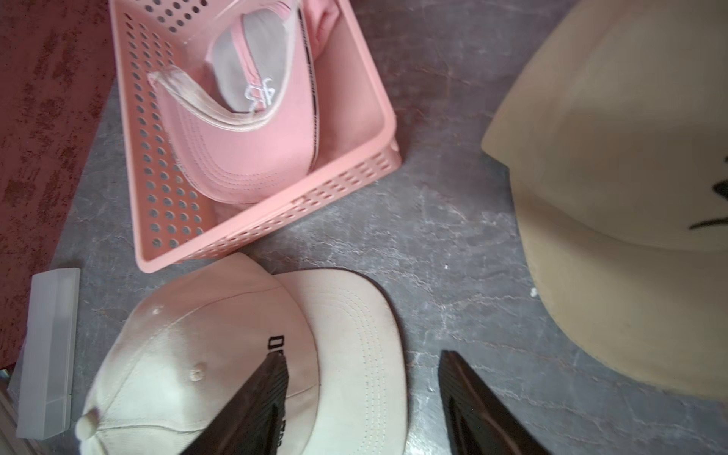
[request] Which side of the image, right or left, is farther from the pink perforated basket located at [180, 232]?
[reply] Right
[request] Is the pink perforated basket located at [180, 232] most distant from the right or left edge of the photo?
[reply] Right
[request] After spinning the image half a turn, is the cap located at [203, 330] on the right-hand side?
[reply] Yes
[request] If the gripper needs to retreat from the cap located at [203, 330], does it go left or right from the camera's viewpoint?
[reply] Right
